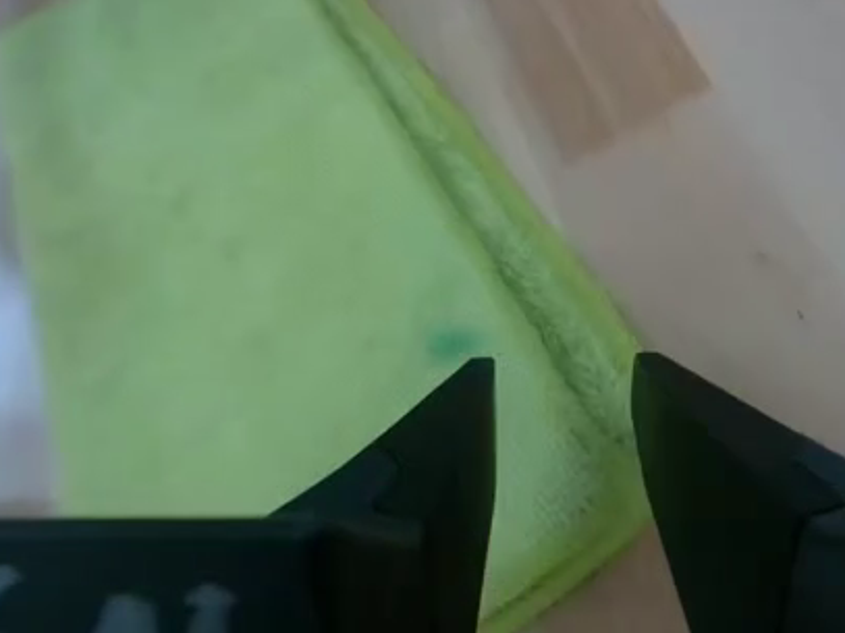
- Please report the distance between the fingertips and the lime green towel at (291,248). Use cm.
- About 10.8 centimeters.
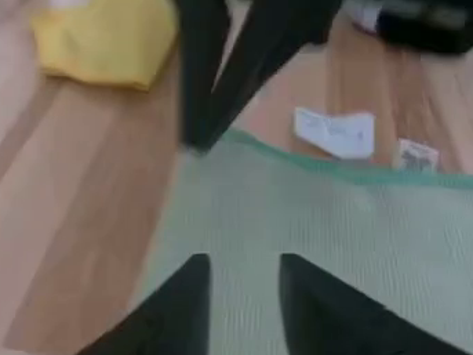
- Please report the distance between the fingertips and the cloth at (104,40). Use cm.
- About 23.3 centimeters.
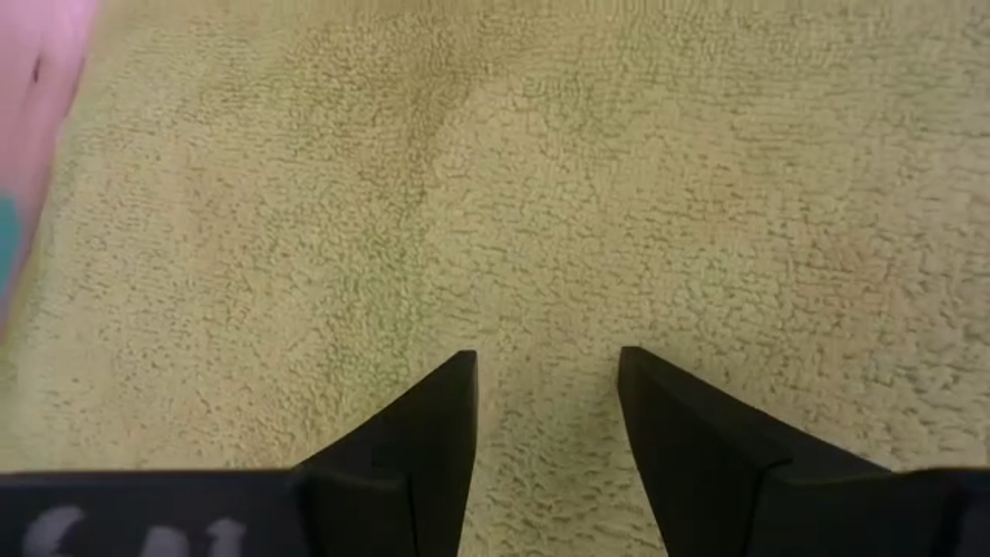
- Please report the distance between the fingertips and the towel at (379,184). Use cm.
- About 7.0 centimeters.
